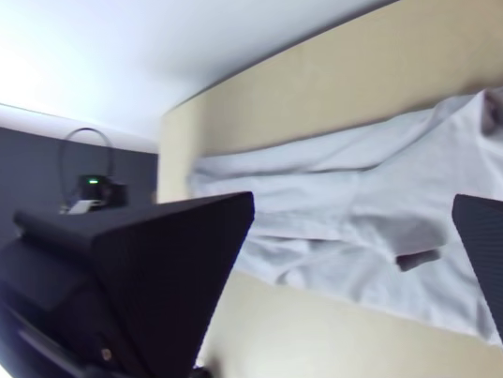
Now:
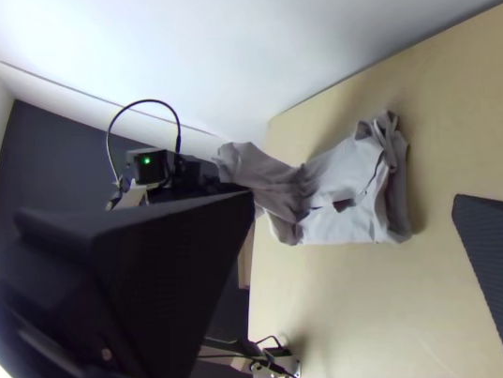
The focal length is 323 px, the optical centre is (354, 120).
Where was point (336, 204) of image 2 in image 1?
hidden
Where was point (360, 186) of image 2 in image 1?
hidden
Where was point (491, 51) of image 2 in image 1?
[398, 62]
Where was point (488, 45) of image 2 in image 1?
[395, 53]
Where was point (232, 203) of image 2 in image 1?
on the gripper
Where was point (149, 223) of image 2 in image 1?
on the gripper
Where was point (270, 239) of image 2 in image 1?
hidden
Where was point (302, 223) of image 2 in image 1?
hidden
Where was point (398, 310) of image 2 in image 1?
[300, 359]
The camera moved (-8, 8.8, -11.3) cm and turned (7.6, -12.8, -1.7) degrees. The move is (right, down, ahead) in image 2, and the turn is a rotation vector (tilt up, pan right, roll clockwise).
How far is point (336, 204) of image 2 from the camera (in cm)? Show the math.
Match in image 1: hidden, so can't triangulate
Estimated depth ≈ 62.1 cm
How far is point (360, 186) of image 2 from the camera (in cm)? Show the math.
Match in image 1: hidden, so can't triangulate
Estimated depth ≈ 58.9 cm
